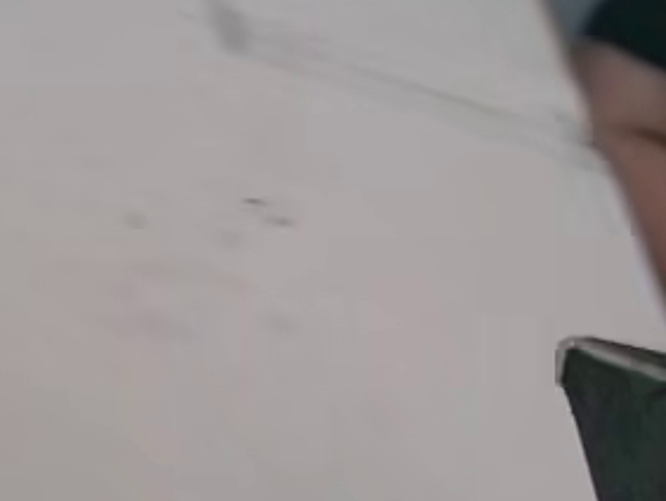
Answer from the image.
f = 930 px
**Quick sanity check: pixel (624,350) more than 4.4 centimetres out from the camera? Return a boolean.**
true

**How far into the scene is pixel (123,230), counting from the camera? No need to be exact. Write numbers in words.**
twenty-six centimetres

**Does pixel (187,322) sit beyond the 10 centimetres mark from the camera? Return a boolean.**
true

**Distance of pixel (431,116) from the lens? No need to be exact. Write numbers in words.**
forty-one centimetres

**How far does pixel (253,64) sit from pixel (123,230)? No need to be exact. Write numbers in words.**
thirteen centimetres

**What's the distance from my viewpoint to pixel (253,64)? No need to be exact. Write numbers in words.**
thirty-eight centimetres

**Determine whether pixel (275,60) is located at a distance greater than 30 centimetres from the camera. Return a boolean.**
true

